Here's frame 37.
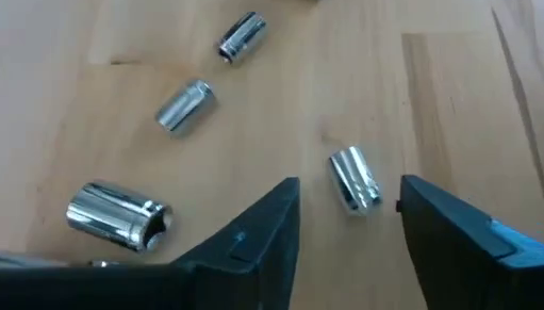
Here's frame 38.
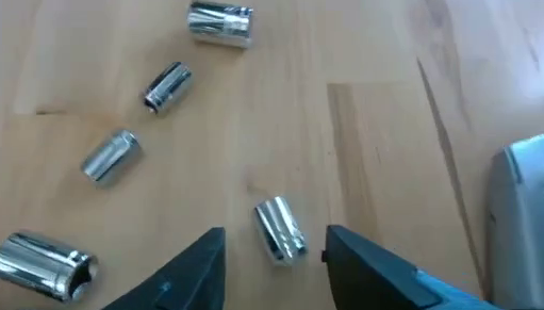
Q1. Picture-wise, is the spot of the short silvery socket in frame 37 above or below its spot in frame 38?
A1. Above

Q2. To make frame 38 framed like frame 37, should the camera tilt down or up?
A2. Down

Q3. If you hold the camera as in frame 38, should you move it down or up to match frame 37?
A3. Down

